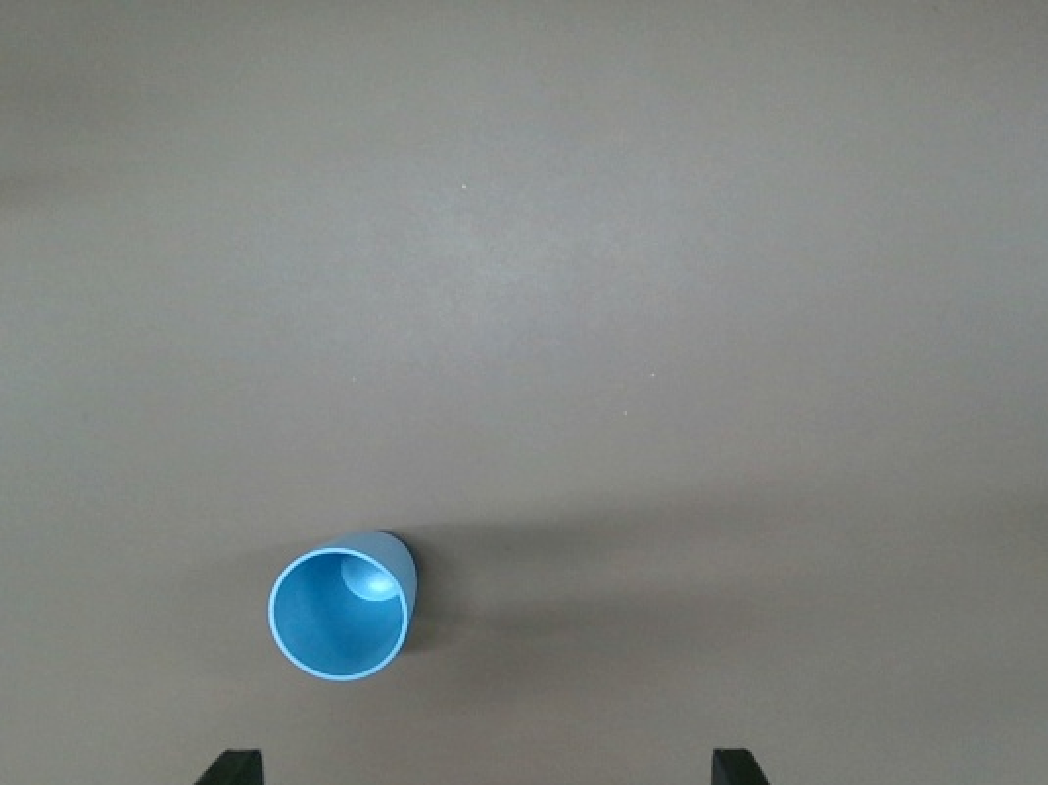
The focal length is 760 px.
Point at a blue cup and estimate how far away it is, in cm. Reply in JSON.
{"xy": [343, 601], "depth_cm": 51.7}
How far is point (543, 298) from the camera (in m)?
0.514
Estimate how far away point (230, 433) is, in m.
0.525
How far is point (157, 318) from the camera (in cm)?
51.2
